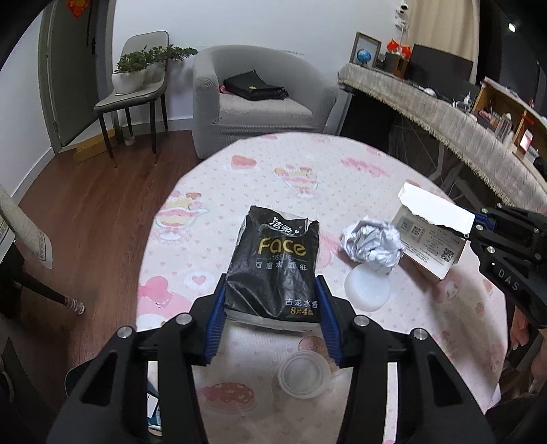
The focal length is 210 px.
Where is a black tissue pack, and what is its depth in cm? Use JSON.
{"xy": [275, 260], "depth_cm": 11.5}
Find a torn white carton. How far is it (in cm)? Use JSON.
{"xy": [429, 236], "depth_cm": 14.9}
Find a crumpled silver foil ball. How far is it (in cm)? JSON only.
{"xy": [373, 244], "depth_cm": 14.1}
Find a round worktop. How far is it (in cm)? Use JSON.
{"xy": [239, 191], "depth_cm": 20.6}
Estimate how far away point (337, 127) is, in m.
1.391
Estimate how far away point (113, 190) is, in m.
0.879
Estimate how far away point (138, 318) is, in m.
0.109
